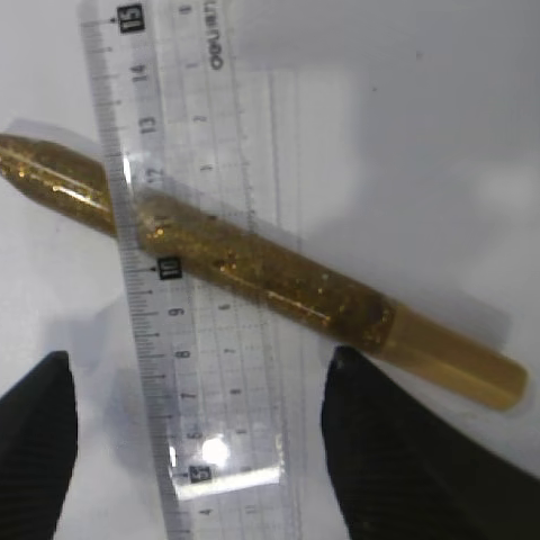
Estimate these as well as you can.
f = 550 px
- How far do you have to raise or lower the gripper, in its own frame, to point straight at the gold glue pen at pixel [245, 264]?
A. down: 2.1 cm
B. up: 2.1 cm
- B
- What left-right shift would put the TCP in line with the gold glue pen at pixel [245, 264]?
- Right: 1.1 cm
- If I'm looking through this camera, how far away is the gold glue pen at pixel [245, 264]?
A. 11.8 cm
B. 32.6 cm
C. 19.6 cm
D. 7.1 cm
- A
